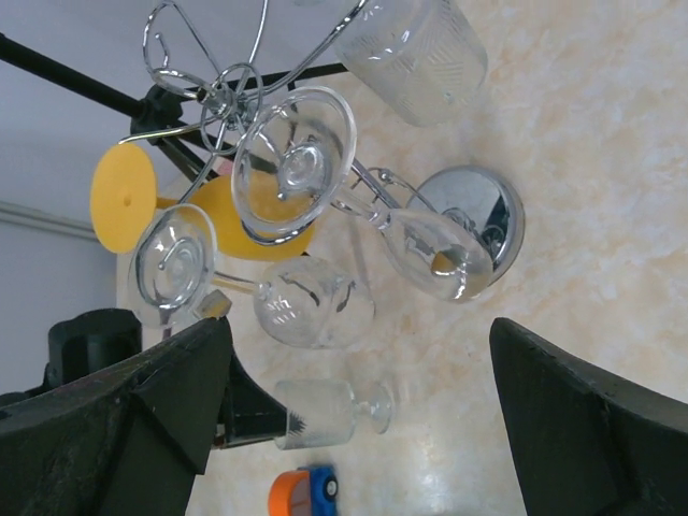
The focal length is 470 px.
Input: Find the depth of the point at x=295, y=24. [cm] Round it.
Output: 66
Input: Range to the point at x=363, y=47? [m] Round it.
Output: 0.23
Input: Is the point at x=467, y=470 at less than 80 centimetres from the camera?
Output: Yes
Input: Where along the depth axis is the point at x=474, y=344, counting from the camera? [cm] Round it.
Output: 49
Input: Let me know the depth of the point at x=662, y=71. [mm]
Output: 426
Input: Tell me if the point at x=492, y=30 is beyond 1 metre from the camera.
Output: No
